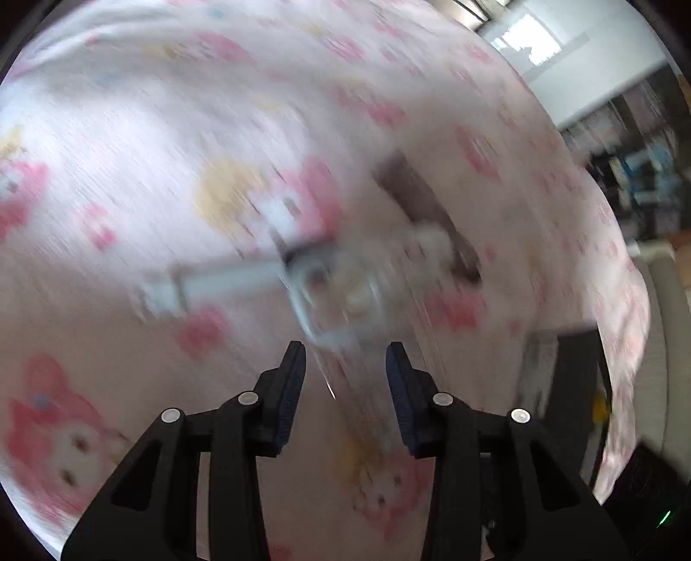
What is the depth value of the spot @ column 340, row 297 (cm)? Round it.
About 17 cm

Work out how far the spot @ column 561, row 380 is from the camera's viewpoint. Give it in cm. Round it.
About 20 cm

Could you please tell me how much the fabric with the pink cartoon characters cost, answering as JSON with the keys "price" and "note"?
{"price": null, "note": "I'm sorry, but the price of the fabric can't be told from the photo."}

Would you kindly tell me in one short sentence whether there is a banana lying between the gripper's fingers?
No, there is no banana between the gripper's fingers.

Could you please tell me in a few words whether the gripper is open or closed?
It is open.

